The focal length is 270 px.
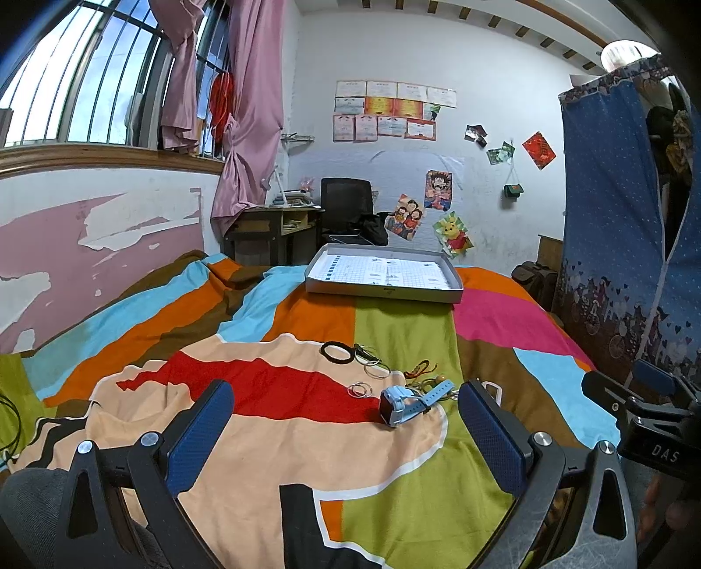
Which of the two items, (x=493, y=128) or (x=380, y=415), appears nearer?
(x=380, y=415)

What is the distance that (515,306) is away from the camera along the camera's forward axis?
22.81 inches

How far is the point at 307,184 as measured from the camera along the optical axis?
230.4cm

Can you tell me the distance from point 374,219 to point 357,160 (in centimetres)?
71.0

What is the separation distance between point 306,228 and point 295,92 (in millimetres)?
1560

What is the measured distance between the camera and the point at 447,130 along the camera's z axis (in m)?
1.967

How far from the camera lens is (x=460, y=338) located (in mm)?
507

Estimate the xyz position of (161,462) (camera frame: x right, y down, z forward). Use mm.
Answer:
(-55, 46, 55)

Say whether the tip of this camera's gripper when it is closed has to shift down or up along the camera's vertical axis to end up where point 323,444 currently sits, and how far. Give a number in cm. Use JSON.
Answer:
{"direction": "down", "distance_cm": 12.5}

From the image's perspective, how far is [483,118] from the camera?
6.099 ft

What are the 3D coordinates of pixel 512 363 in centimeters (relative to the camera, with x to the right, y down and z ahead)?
(32.0, 11.4, 44.2)

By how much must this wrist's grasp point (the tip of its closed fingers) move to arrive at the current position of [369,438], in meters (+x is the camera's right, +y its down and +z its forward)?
(0.028, 0.125, 0.165)

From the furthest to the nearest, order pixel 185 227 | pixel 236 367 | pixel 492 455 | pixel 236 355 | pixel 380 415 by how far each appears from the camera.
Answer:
pixel 185 227 > pixel 236 355 > pixel 236 367 > pixel 380 415 > pixel 492 455

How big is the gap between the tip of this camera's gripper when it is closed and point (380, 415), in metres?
0.238

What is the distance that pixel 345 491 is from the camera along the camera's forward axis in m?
0.223

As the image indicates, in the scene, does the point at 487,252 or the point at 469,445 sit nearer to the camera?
the point at 469,445

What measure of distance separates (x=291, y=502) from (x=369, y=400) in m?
0.189

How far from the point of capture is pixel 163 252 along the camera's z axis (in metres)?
0.929

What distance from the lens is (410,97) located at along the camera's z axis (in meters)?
1.901

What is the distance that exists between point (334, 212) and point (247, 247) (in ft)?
2.893

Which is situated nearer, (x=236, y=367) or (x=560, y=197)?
(x=236, y=367)

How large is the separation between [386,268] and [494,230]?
209.4cm

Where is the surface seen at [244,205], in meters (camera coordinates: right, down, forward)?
(-0.546, -0.535, 1.301)

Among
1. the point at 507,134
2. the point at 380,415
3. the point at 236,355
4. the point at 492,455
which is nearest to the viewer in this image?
the point at 492,455

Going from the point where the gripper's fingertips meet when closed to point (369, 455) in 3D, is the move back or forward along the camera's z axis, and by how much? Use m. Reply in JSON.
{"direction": "forward", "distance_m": 0.140}

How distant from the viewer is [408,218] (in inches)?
90.84

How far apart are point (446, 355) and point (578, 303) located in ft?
3.420
